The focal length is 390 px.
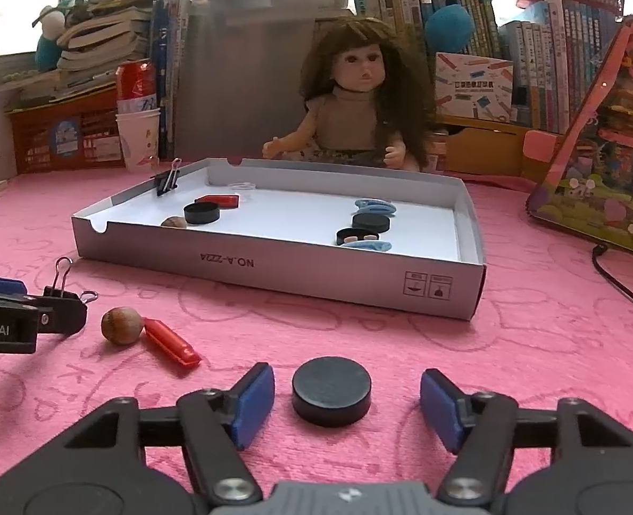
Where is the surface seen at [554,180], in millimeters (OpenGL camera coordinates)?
(245, 84, -355)

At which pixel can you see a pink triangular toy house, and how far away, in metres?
(616, 154), 0.310 metres

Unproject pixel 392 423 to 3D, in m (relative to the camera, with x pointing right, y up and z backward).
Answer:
(0.030, -0.067, -0.149)

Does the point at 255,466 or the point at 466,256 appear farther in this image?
the point at 466,256

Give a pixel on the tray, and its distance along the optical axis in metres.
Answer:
(282,266), 0.233 metres

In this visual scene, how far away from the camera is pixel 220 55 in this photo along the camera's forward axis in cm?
57.9

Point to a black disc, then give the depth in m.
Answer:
[332,391], 0.149 m

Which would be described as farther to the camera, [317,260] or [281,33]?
[281,33]

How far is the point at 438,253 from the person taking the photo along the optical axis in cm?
29.8

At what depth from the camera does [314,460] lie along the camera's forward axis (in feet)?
0.437

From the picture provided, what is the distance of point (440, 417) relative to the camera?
10.9cm

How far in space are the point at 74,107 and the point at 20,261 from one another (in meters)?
0.483

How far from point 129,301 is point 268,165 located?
0.267m

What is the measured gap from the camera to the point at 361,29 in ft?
1.400

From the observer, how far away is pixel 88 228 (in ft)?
0.876

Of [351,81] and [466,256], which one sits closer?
[466,256]

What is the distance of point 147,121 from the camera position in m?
0.562

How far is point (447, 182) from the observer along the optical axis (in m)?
0.402

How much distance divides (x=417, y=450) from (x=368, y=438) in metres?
0.020

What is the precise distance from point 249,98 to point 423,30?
291 mm
